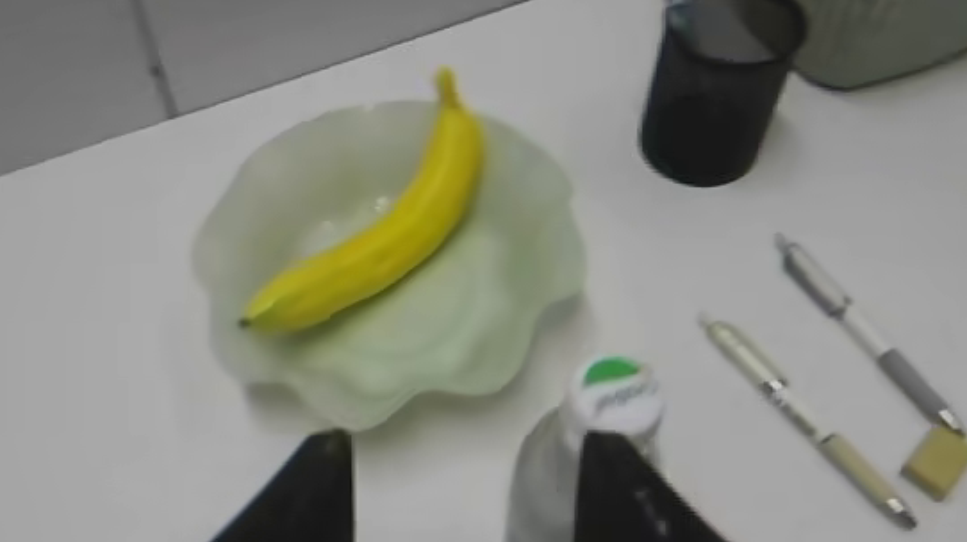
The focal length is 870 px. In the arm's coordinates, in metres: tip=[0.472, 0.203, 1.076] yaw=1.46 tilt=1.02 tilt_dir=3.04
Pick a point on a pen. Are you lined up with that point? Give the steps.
Pen: pixel (752, 362)
Going straight down, the gripper lands: below the picture
Gap right in the picture ≈ 0.155 m
Gap up in the picture ≈ 0.198 m
Picture right, in the arm's axes = (cos(yaw), sin(yaw)) = (cos(1.46), sin(1.46)) = (0.111, 0.994)
Picture up, in the arm's axes = (-sin(yaw), cos(yaw)) = (-0.994, 0.111)
Move = gap right * picture right + gap up * picture up = 0.155 * (0.111, 0.994) + 0.198 * (-0.994, 0.111) = (-0.180, 0.176) m
New position = tip + move = (0.472, 0.203) + (-0.180, 0.176) = (0.292, 0.379) m
Distance to move = sqrt((-0.180)^2 + 0.176^2) = 0.252 m
Lined up (within 0.02 m)? 0.252 >= 0.02, so no
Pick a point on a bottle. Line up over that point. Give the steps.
Bottle: pixel (612, 391)
Going straight down, the gripper lands: below the picture
Gap right in the picture ≈ 0.048 m
Gap up in the picture ≈ 0.092 m
Picture right, in the arm's axes = (cos(yaw), sin(yaw)) = (cos(1.46), sin(1.46)) = (0.111, 0.994)
Picture up, in the arm's axes = (-sin(yaw), cos(yaw)) = (-0.994, 0.111)
Move = gap right * picture right + gap up * picture up = 0.048 * (0.111, 0.994) + 0.092 * (-0.994, 0.111) = (-0.086, 0.058) m
New position = tip + move = (0.472, 0.203) + (-0.086, 0.058) = (0.386, 0.261) m
Distance to move = sqrt((-0.086)^2 + 0.058^2) = 0.104 m
Lined up before the move (within 0.02 m)? 0.104 >= 0.02, so no
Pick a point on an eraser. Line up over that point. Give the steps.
Eraser: pixel (937, 462)
Going straight down, the gripper lands: below the picture
Gap right in the picture ≈ 0.232 m
Gap up in the picture ≈ 0.140 m
Picture right, in the arm's axes = (cos(yaw), sin(yaw)) = (cos(1.46), sin(1.46)) = (0.111, 0.994)
Picture up, in the arm's axes = (-sin(yaw), cos(yaw)) = (-0.994, 0.111)
Move = gap right * picture right + gap up * picture up = 0.232 * (0.111, 0.994) + 0.140 * (-0.994, 0.111) = (-0.113, 0.246) m
New position = tip + move = (0.472, 0.203) + (-0.113, 0.246) = (0.359, 0.449) m
Distance to move = sqrt((-0.113)^2 + 0.246^2) = 0.271 m
Lined up before the move (within 0.02 m)? 0.271 >= 0.02, so no
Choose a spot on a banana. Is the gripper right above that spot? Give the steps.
Banana: pixel (343, 275)
Going straight down, the gripper lands: below the picture
Gap right in the picture ≈ -0.066 m
Gap up in the picture ≈ 0.238 m
Picture right, in the arm's axes = (cos(yaw), sin(yaw)) = (cos(1.46), sin(1.46)) = (0.111, 0.994)
Picture up, in the arm's axes = (-sin(yaw), cos(yaw)) = (-0.994, 0.111)
Move = gap right * picture right + gap up * picture up = -0.066 * (0.111, 0.994) + 0.238 * (-0.994, 0.111) = (-0.244, -0.039) m
New position = tip + move = (0.472, 0.203) + (-0.244, -0.039) = (0.228, 0.164) m
Distance to move = sqrt((-0.244)^2 + (-0.039)^2) = 0.247 m
Lined up (within 0.02 m)? 0.247 >= 0.02, so no
